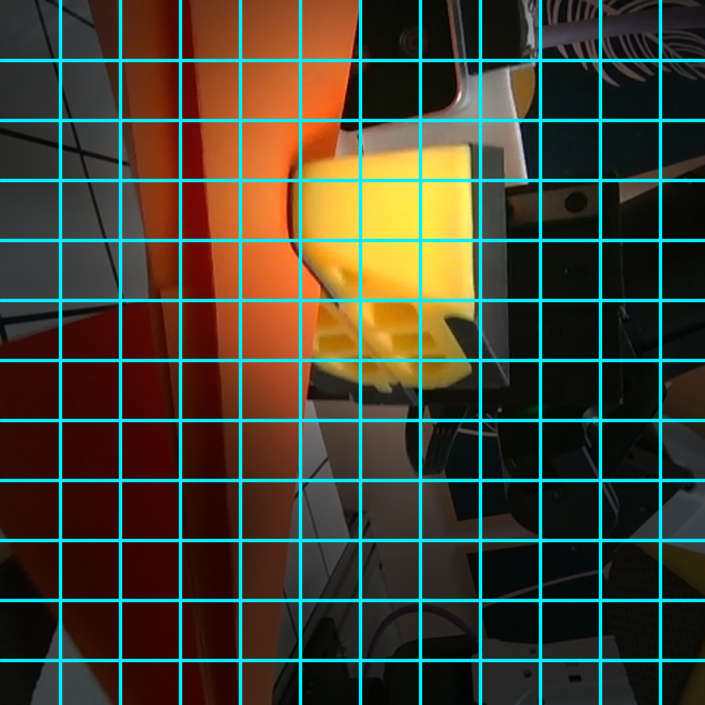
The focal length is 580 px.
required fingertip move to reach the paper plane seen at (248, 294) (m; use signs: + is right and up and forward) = [-0.01, +0.04, +0.01]
